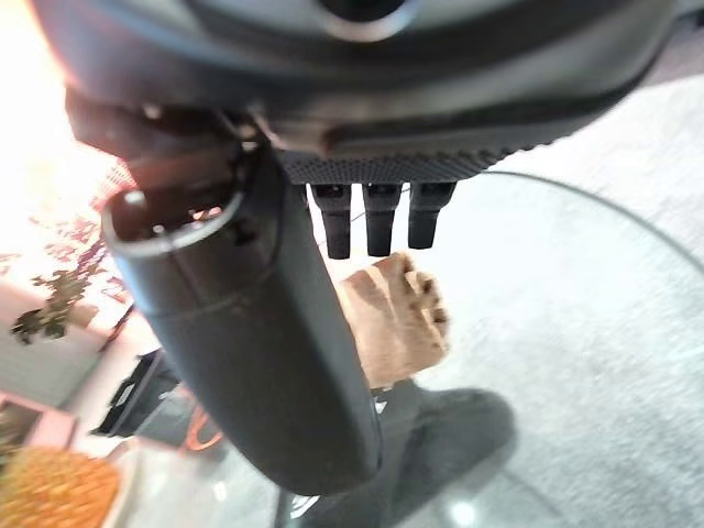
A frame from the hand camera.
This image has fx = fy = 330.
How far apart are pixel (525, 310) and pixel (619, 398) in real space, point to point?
18.5 cm

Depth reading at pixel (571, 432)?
42.8 cm

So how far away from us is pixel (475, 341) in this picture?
60.1 cm

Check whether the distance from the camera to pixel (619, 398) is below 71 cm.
yes

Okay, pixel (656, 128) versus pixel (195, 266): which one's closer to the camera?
pixel (195, 266)

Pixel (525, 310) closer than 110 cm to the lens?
yes

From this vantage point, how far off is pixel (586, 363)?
45.7 cm

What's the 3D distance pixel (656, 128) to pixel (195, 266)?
83.5 cm

